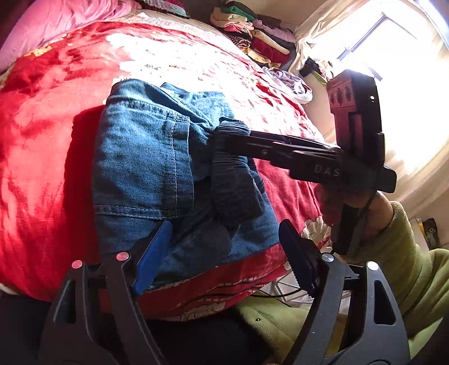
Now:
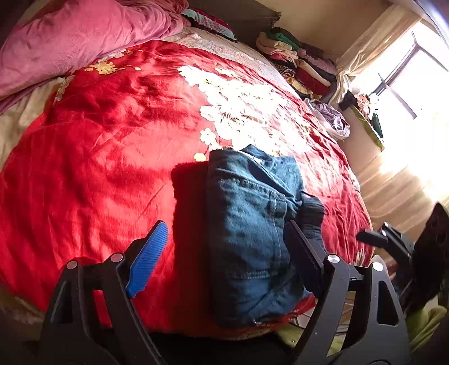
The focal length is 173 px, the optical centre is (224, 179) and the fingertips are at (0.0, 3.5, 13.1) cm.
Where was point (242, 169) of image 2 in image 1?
[137, 93]
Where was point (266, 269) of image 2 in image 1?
[155, 206]
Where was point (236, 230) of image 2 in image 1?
[114, 151]
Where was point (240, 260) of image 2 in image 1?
[115, 189]
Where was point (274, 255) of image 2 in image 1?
[165, 185]
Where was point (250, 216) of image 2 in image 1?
[136, 136]
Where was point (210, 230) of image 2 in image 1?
[93, 160]
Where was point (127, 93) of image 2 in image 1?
[55, 65]
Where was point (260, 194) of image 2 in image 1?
[154, 114]
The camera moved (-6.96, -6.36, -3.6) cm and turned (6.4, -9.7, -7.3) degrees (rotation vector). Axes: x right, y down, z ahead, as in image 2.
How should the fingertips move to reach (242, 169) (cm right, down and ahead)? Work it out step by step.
Same point in image 1: (137, 93)
Lens distortion: too large to triangulate
Depth ≈ 19.3 cm
Right of the camera = (x - centre x) * depth / focal length = (242 - 224) * 19.3 / 173 = 2.0 cm
Down from the camera = (y - centre y) * depth / focal length = (169 - 179) * 19.3 / 173 = -1.1 cm
From the fingertips = (right, down, depth) - fingertips = (2.0, -1.1, 19.3) - (0.0, 3.5, 13.1) = (2.0, -4.6, 6.2) cm
If I closed now, would that point be between the fingertips? no
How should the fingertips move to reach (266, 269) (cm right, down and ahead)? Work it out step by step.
Same point in image 1: (155, 206)
Lens distortion: too large to triangulate
Depth ≈ 14.8 cm
Right of the camera ≈ 4.1 cm
Down from the camera ≈ 8.8 cm
From the fingertips = (right, down, depth) - fingertips = (4.1, 8.8, 14.8) - (0.0, 3.5, 13.1) = (4.1, 5.3, 1.7) cm
If I closed now, would that point be between the fingertips? no
